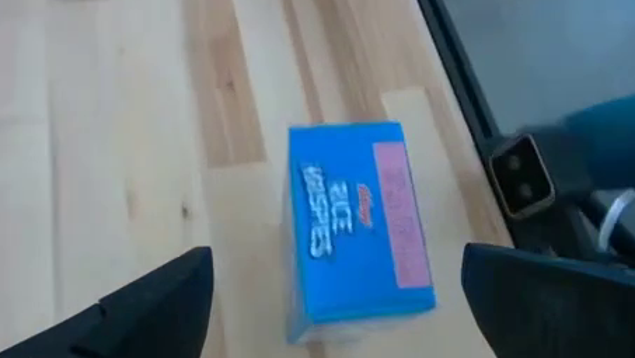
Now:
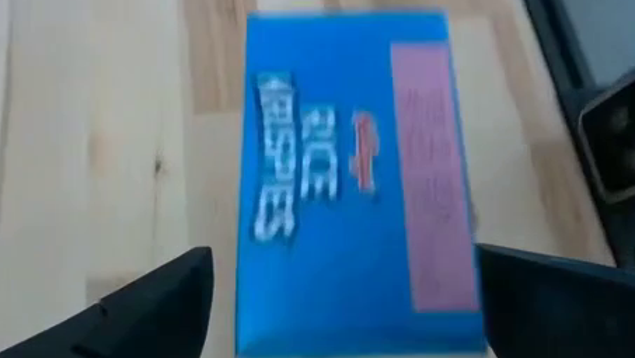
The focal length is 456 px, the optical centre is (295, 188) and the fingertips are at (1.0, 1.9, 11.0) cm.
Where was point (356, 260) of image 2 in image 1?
[367, 264]
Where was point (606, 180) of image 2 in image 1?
[509, 203]
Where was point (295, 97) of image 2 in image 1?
[323, 176]
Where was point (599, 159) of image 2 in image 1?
[504, 189]
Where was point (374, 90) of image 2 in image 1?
[366, 170]
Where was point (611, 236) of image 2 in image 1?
[516, 241]
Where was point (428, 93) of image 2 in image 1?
[395, 170]
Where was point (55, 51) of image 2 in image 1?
[90, 122]
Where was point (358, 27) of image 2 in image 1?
[352, 134]
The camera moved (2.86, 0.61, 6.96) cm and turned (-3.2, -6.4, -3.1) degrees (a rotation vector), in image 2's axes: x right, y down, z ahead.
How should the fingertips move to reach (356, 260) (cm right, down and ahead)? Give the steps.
Same point in image 1: (367, 264)
Lens distortion: small
Without the rotation = (367, 264) rotated by (3.2, 6.4, 3.1) degrees = (416, 245)
Disparity in x = 416 - 356 = 60 px
Pixels from centre = 416 - 295 = 121 px
Depth = (focal length × move right - pixels from centre × move ahead) / disparity = (456 × 2.86 - 121 × 6.96) / 60 = (1304.16 - 842.16) / 60 = 462 / 60 = 7.7 cm
Right of the camera = (x - centre x) × depth / focal length = (356 - 295) × 7.7 / 456 = 1.0 cm
Down from the camera = (y - centre y) × depth / focal length = (260 - 188) × 7.7 / 456 = 1.2 cm
Offset = (right, down, depth) - fingertips = (1.0, 1.2, 7.7) - (1.0, 1.9, 11.0) = (0.0, -0.7, -3.3) cm
Would closing now pinch that exact spot? maybe
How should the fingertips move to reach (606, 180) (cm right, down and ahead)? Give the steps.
Same point in image 1: (509, 203)
Lens distortion: small
Without the rotation = (509, 203) rotated by (3.2, 6.4, 3.1) degrees = (574, 191)
Disparity in x = 574 - 606 = -32 px
Pixels from centre = 574 - 295 = 279 px
Depth = (focal length × move right - pixels from centre × move ahead) / disparity = (456 × 2.86 - 279 × 6.96) / (-32) = (1304.16 - 1941.84) / (-32) = -637.68 / (-32) = 19.9 cm
Right of the camera ≈ 13.7 cm
Down from the camera ≈ -0.3 cm
Offset = (right, down, depth) - fingertips = (13.7, -0.3, 19.9) - (1.0, 1.9, 11.0) = (12.7, -2.2, 8.9) cm
Would closing now pinch that exact spot? no
